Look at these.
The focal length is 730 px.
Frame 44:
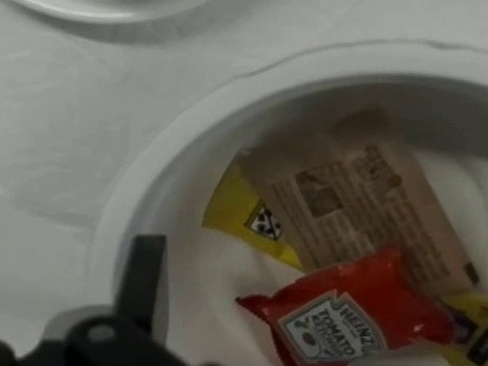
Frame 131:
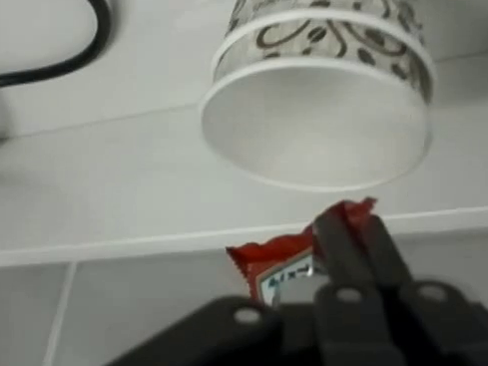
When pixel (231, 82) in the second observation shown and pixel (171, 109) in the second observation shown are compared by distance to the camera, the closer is pixel (231, 82) in the second observation shown.
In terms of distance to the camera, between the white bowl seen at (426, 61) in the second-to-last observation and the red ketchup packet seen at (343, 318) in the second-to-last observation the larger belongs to the red ketchup packet.
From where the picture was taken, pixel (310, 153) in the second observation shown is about 304 mm away.
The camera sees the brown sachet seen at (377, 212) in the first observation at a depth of 218 mm.
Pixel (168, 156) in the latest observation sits 486 mm from the camera.
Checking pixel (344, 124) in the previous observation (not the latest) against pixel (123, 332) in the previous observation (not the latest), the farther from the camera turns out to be pixel (344, 124) in the previous observation (not the latest).
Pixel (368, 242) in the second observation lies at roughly 150 mm from the camera.
